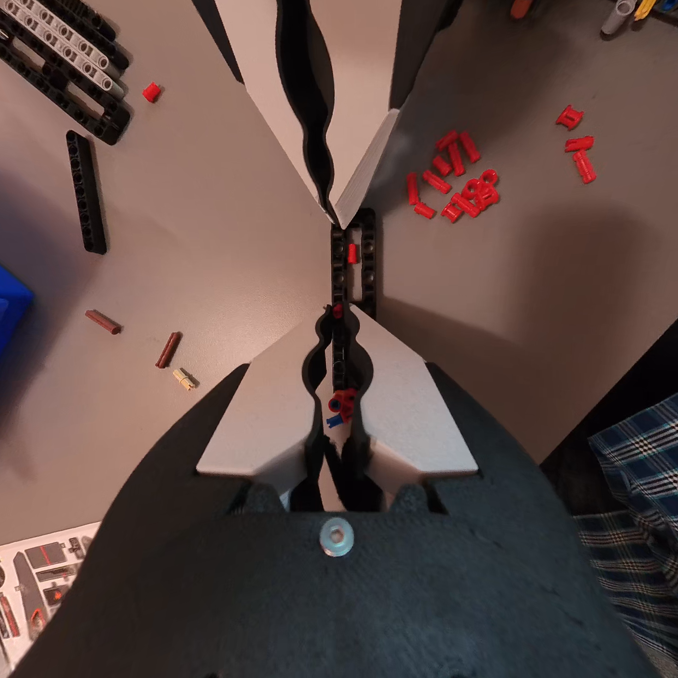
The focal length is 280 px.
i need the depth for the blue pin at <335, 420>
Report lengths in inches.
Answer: 6 in.
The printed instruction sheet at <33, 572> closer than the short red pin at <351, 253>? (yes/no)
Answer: No.
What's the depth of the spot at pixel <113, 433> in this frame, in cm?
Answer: 19 cm.
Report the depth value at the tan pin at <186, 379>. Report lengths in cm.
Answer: 17 cm.
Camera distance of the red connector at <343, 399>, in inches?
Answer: 6 in.
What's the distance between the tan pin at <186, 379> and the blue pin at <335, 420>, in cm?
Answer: 10 cm.
